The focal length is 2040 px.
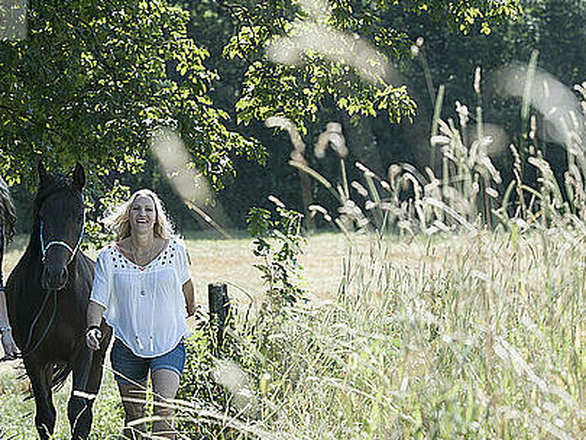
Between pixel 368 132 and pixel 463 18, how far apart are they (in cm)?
5191

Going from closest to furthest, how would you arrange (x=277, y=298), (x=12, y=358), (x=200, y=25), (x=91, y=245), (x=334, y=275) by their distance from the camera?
(x=12, y=358) → (x=277, y=298) → (x=91, y=245) → (x=334, y=275) → (x=200, y=25)

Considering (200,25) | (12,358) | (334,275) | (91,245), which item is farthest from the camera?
(200,25)

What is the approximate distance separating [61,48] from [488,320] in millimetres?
10380

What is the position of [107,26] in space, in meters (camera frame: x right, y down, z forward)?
(-1.67, -1.74, 18.29)

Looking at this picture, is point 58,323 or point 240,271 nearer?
point 58,323

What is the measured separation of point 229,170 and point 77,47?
259 centimetres

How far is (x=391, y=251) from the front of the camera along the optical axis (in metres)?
9.58

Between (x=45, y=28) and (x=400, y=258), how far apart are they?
790cm

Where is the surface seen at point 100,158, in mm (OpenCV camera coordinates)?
(-1693, -541, 17871)

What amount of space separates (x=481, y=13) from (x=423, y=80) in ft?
171

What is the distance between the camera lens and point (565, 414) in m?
6.82

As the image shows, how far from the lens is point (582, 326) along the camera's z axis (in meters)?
8.01

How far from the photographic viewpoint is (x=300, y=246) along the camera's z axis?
57.0ft

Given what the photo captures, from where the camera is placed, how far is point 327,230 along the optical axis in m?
76.5

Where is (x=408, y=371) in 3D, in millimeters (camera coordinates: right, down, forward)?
(433, 566, 7630)

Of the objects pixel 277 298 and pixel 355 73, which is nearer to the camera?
pixel 277 298

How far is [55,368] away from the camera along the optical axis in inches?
537

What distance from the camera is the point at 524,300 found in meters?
8.06

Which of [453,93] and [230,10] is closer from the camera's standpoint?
[230,10]

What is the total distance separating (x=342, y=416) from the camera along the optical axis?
8.53 m

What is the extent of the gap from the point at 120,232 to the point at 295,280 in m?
4.91

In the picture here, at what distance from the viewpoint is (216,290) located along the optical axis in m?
15.3
